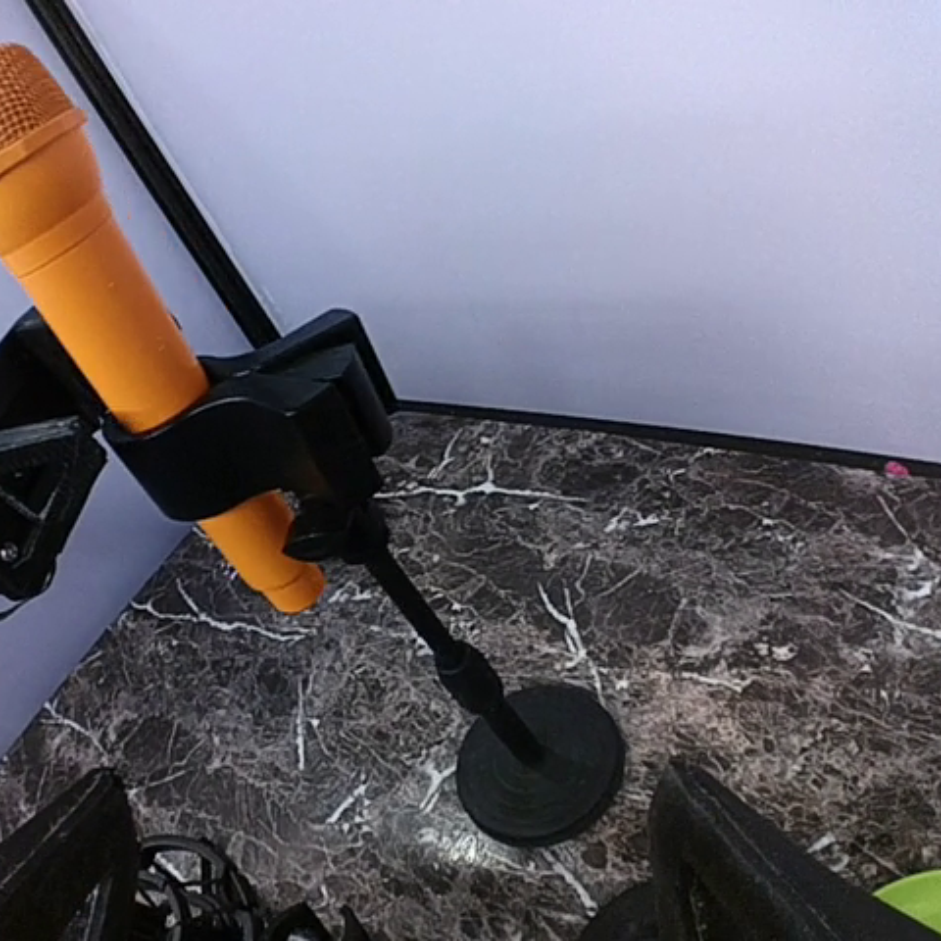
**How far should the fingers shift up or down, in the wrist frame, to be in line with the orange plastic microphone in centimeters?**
up: 10.1

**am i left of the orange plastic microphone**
no

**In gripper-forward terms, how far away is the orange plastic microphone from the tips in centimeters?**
9.2

